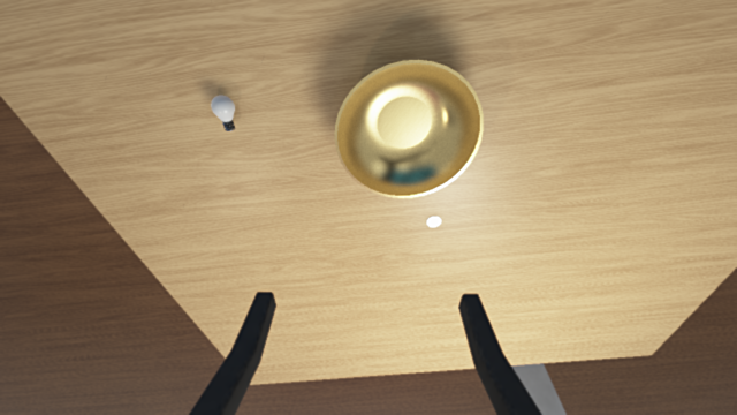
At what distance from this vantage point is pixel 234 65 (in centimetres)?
31.9

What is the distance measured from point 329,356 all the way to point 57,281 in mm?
1723

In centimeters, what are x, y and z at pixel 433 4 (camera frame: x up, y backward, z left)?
(19.1, -29.0, -6.1)

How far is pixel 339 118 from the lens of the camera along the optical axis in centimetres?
31.1

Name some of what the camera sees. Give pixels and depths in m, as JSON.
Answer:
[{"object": "coin", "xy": [433, 221], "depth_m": 0.458}, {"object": "bulb", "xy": [223, 111], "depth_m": 0.326}, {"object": "bowl", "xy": [409, 128], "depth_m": 0.363}]

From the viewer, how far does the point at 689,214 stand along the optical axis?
18.29 inches

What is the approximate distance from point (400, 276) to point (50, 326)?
7.865 feet

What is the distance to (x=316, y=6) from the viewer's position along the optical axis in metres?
0.289

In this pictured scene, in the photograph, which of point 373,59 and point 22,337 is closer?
point 373,59

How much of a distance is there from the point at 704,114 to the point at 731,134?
58 mm

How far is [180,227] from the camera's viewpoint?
45.7 centimetres

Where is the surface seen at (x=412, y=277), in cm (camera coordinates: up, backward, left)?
(-12.2, -54.2, -7.8)

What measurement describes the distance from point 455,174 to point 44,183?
1606 millimetres

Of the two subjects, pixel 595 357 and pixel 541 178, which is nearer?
pixel 541 178

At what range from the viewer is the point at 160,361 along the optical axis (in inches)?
83.52

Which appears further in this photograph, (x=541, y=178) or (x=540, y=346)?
(x=540, y=346)

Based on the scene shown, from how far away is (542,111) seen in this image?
0.358 meters

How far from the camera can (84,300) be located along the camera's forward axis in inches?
65.86
